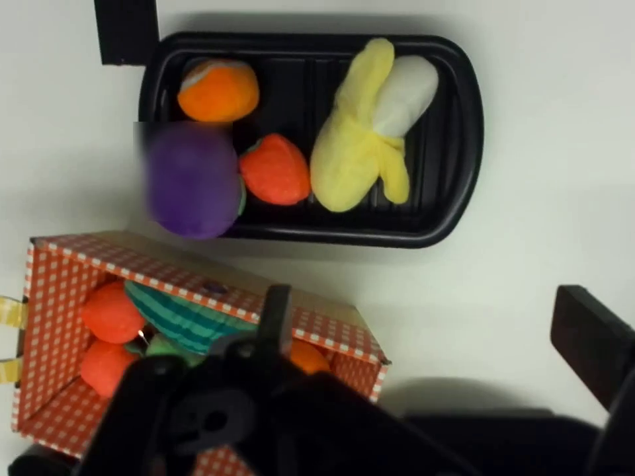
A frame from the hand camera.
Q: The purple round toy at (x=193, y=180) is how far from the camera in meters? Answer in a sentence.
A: The purple round toy at (x=193, y=180) sits 0.338 metres from the camera.
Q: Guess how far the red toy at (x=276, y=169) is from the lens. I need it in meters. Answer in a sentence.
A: The red toy at (x=276, y=169) appears at a camera distance of 0.357 metres.
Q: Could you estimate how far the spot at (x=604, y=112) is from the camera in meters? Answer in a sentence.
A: Seen from the camera, the spot at (x=604, y=112) lies at a depth of 0.354 metres.
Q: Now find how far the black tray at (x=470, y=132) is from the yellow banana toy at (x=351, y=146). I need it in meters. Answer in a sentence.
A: A straight line from the yellow banana toy at (x=351, y=146) to the black tray at (x=470, y=132) would be 0.085 metres long.
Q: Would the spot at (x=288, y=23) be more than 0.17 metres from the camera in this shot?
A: Yes
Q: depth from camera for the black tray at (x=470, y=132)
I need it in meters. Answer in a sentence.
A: In this image, the depth of the black tray at (x=470, y=132) is roughly 0.338 metres.
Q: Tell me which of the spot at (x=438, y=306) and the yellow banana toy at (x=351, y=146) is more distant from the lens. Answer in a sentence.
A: Looking at the spot at (x=438, y=306) and the yellow banana toy at (x=351, y=146), the one further back is the spot at (x=438, y=306).
